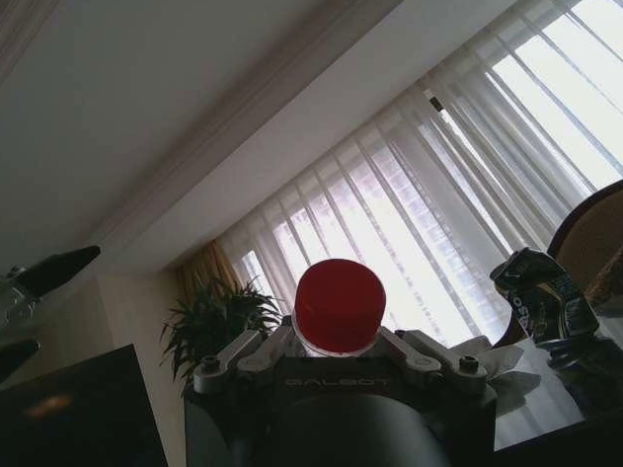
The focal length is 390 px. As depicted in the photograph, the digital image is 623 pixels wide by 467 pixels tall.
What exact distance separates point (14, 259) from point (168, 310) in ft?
3.58

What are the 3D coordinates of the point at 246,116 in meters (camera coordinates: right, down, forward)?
(-0.364, -0.650, 2.149)

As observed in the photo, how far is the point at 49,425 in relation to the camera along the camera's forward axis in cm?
207.3

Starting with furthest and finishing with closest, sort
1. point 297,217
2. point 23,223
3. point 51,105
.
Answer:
point 297,217 > point 23,223 > point 51,105

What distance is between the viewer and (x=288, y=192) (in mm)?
3059

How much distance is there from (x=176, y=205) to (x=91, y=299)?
1004 millimetres

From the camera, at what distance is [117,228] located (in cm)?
258.2

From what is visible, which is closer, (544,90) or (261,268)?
(544,90)

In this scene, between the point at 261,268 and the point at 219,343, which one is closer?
the point at 219,343

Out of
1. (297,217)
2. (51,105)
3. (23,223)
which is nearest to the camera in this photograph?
(51,105)

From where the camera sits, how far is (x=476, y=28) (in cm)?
226.3

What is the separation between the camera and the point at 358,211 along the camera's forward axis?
2.75 meters

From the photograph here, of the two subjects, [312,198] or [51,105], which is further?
[312,198]

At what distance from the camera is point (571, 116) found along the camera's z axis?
220.6cm

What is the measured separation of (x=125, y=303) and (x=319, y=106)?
6.414 ft

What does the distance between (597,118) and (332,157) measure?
1.62m

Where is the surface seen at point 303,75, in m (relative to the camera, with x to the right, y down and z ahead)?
(-0.042, -0.822, 2.005)

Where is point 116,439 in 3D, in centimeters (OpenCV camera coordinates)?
(-108.8, 115.5, 212.3)

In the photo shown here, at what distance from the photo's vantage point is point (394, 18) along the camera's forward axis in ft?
6.11

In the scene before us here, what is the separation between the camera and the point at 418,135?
2618 millimetres

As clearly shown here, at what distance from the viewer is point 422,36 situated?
6.830 ft

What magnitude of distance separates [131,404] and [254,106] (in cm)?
186.3

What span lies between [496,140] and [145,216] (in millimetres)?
2265
